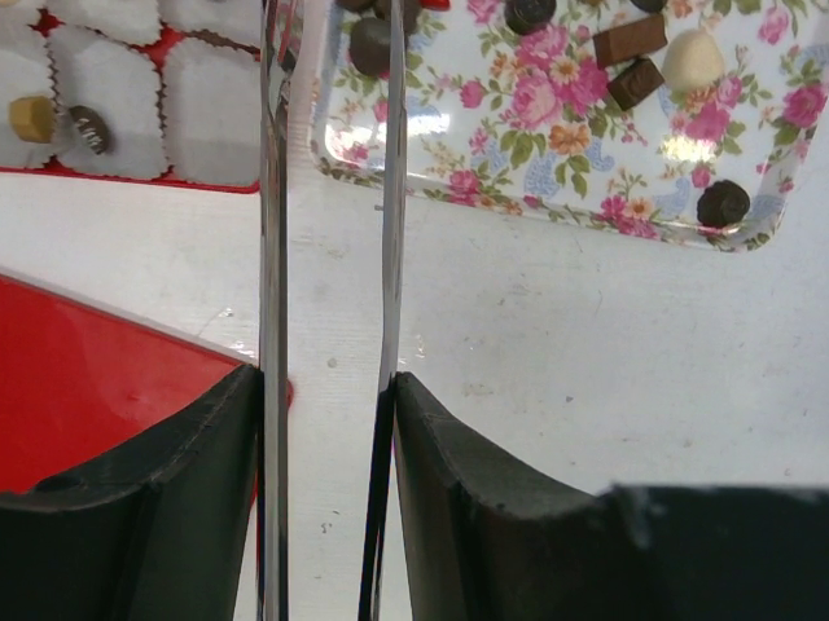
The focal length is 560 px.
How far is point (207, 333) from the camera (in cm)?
38.5
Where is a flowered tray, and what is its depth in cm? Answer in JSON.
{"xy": [529, 148], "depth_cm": 34.7}
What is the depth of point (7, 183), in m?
0.363
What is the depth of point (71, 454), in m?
0.407
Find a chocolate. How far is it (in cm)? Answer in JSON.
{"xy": [621, 44], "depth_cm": 31.8}
